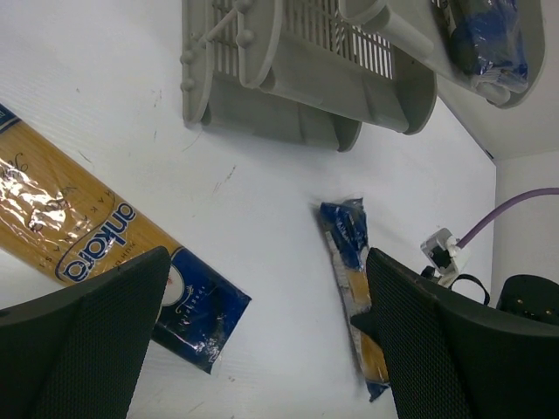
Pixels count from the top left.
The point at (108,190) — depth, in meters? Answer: 0.289 m.
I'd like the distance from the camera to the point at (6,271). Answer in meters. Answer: 0.253 m.
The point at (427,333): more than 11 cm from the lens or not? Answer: No.
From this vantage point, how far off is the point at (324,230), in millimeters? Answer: 477 mm.
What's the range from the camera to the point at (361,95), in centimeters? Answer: 36.4 cm.
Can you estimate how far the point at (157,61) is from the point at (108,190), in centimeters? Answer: 14.5 cm.
